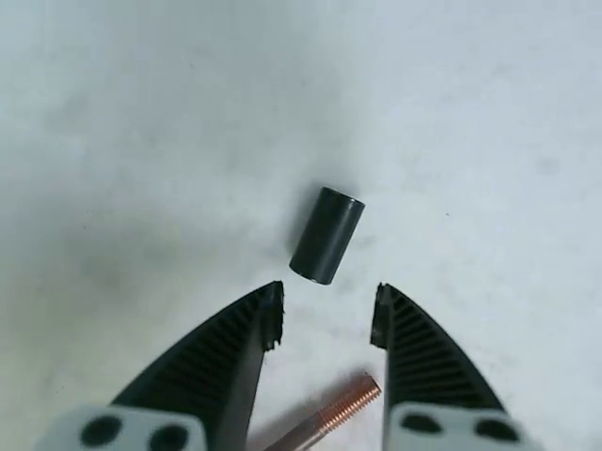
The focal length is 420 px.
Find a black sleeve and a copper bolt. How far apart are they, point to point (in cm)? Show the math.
Black sleeve: pixel (327, 235), depth: about 14.9 cm
Copper bolt: pixel (329, 419), depth: about 16.9 cm
Offset in the image plane: about 7.3 cm
Depth offset = 16.9 - 14.9 = 2.0 cm
Straight-line distance = sqrt(offset in the image plane^2 + depth offset^2) = sqrt(7.3^2 + 2.0^2) = 7.6 cm
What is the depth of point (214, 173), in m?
0.16
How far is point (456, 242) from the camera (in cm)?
16.6
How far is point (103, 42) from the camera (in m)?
0.15
